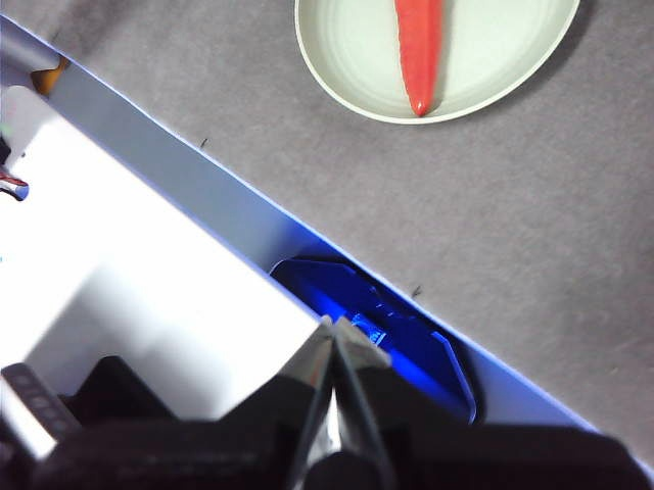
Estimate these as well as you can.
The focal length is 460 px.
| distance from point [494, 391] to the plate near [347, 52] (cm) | 80 |
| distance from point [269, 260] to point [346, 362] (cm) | 110 |
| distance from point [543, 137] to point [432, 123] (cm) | 7 |
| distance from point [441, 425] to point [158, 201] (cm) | 39 |
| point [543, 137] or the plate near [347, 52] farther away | plate near [347, 52] |
